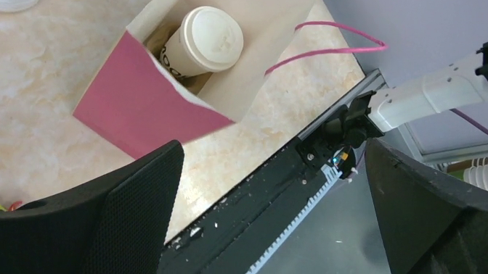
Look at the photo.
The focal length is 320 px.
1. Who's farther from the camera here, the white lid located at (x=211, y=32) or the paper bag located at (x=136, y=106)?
It would be the white lid.
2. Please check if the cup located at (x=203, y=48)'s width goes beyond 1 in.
yep
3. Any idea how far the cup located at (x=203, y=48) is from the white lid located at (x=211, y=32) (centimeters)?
The distance is about 2.7 cm.
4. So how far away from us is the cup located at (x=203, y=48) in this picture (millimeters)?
Close to 402 mm.
